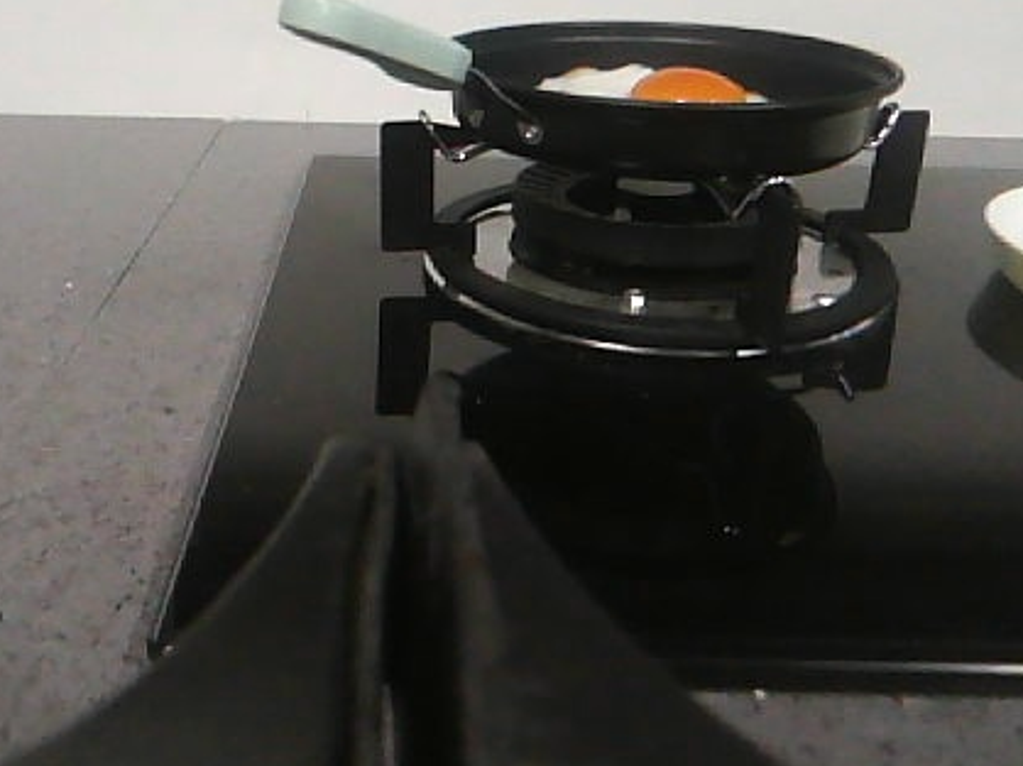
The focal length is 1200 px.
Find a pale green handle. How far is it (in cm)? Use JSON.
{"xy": [417, 55], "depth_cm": 35.4}
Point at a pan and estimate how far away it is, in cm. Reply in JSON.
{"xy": [823, 121], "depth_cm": 37.1}
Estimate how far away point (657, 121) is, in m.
0.364
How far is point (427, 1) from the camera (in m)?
0.711
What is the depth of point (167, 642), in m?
0.254
